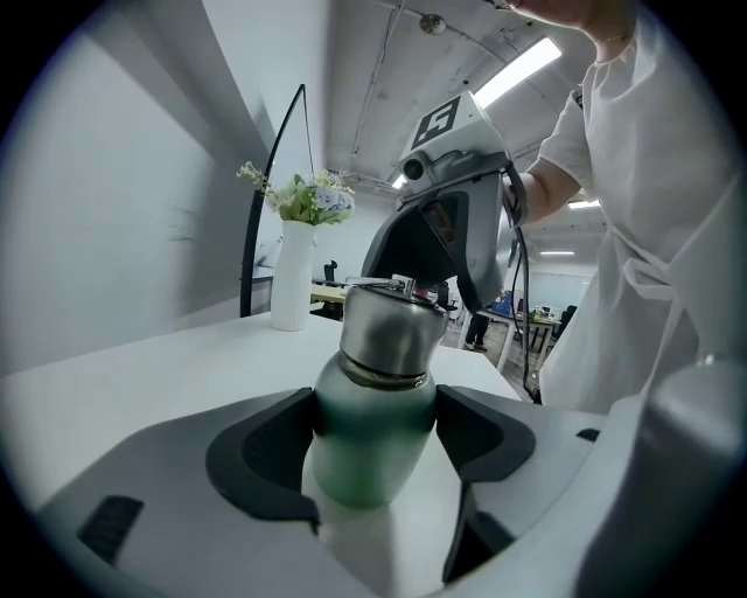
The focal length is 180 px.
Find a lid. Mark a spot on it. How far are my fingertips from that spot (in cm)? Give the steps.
Where the fingertips would meet: pixel (385, 382), depth ≈ 11.0 cm
Lid: pixel (392, 331), depth ≈ 8.1 cm
Forward = object depth - fingertip depth = 8.1 - 11.0 = -2.9 cm
Right of the fingertips ≈ 0.1 cm
Down from the fingertips ≈ -3.9 cm
Distance = √(forward² + right² + down²) = √((-2.9)² + 0.1² + (-3.9)²) = 4.9 cm
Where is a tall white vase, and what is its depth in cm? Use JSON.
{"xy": [292, 279], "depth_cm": 35.7}
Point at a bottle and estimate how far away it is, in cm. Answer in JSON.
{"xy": [375, 389], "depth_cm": 8.4}
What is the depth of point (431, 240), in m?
0.155
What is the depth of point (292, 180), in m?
0.296
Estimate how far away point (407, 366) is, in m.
0.086
